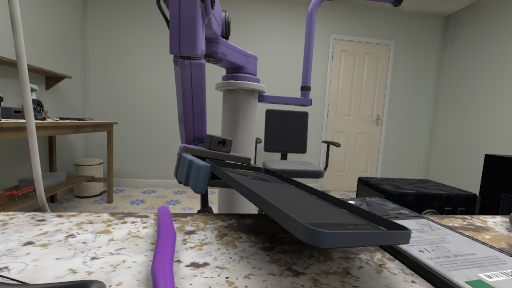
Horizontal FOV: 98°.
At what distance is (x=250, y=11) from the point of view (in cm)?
271.9

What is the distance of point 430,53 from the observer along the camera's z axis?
10.018ft

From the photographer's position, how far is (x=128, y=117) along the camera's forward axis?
2670mm

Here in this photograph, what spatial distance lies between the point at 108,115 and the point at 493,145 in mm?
4312

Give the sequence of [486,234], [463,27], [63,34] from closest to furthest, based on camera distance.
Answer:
[486,234], [63,34], [463,27]

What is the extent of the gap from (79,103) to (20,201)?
1.41m

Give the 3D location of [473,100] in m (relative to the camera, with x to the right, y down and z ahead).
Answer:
(2.551, -0.510, 2.630)

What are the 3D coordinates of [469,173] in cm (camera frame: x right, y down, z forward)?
(251.0, 34.7, 263.7)

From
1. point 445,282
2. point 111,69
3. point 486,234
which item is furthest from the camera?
point 111,69

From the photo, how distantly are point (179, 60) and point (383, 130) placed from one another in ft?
10.86

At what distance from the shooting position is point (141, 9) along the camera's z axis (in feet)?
8.44

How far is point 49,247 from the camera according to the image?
0.448ft

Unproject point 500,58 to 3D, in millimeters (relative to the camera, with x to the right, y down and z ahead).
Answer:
(2601, -910, 2385)

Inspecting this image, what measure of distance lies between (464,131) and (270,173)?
3513mm

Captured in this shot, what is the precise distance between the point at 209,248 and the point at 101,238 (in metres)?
0.07

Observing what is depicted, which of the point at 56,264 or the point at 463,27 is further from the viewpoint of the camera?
the point at 463,27

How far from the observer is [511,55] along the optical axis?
2293 millimetres

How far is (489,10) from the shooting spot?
2.51m

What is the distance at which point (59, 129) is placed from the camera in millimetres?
1482

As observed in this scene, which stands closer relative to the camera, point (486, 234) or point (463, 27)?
point (486, 234)

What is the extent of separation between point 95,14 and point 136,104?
3.507 ft

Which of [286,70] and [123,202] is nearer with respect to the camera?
[123,202]

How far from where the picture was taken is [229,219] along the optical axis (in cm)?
19.0
